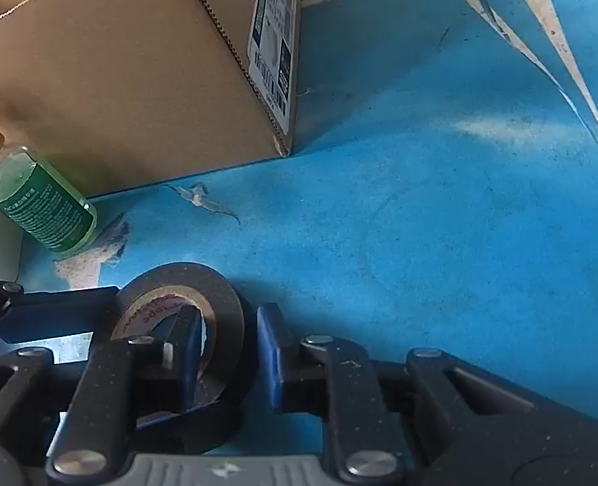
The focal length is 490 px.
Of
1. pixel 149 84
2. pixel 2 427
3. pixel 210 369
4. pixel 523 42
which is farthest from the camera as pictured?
pixel 523 42

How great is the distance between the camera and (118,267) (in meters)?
0.218

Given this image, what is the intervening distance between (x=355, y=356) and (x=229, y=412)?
0.058m

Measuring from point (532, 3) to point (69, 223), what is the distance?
0.862 feet

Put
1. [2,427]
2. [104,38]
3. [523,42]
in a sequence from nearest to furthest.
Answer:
1. [2,427]
2. [104,38]
3. [523,42]

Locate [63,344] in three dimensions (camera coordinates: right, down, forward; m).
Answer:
(-0.103, 0.048, 0.201)

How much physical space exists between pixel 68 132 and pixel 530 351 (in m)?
0.207

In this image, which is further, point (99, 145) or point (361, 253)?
point (99, 145)

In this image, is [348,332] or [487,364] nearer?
[487,364]

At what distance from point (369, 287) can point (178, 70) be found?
10.6 cm

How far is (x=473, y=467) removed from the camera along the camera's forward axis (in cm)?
5.9

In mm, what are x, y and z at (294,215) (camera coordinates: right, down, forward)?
(-2, -11, 200)

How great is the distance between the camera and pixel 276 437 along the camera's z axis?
0.142 m

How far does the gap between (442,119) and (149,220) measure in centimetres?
14.1

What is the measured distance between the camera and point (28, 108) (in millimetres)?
190

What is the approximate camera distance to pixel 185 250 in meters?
0.210

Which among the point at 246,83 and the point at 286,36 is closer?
the point at 246,83

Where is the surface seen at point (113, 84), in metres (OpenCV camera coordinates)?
(-0.073, -0.063, 0.180)

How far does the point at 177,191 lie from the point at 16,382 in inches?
6.63

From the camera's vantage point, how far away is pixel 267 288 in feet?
0.610

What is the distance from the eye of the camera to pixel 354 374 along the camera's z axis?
0.086 meters

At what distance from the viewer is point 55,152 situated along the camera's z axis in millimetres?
218

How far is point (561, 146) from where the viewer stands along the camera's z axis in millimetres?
173
